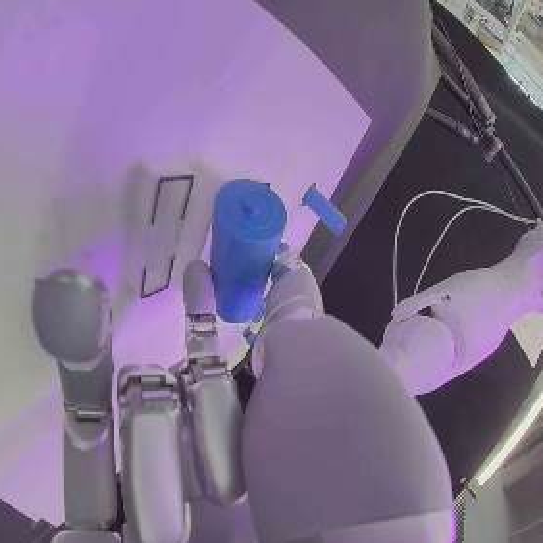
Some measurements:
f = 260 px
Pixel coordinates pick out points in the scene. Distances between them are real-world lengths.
pixel (45, 436) → pixel (430, 301) length	44.0 cm.
nearer item, pixel (114, 201) vs pixel (129, 264)	Pixel (114, 201).
camera range to pixel (45, 436)	11.1 cm.
distance camera to pixel (378, 297)	71.6 cm.
line length pixel (378, 297) to pixel (129, 264)	71.1 cm.
shallower of pixel (430, 301) and pixel (39, 158)	Pixel (39, 158).
pixel (187, 83) z distance from camera	9.2 cm.
